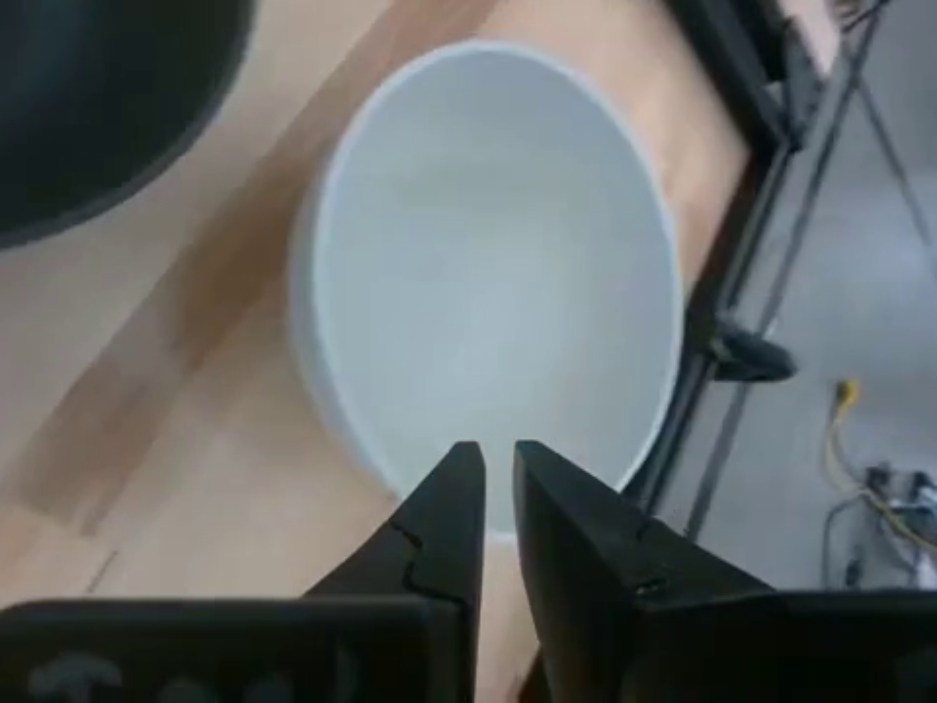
required lateral move for the black bowl at pixel <6, 110>: Left
fingertip plane to the white bowl at pixel <487, 274>: 16.7 cm
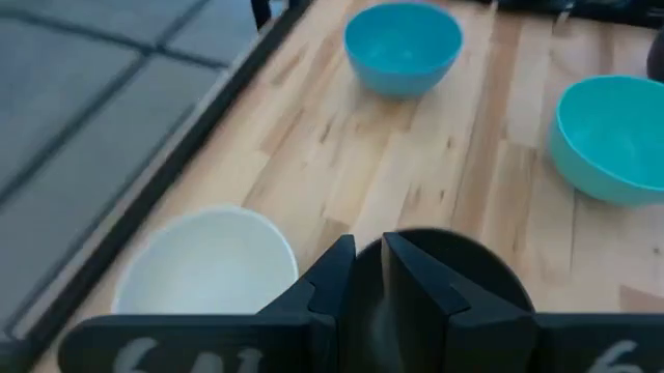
required lateral move for the white bowl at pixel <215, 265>: Left
fingertip plane to the white bowl: 19.3 cm
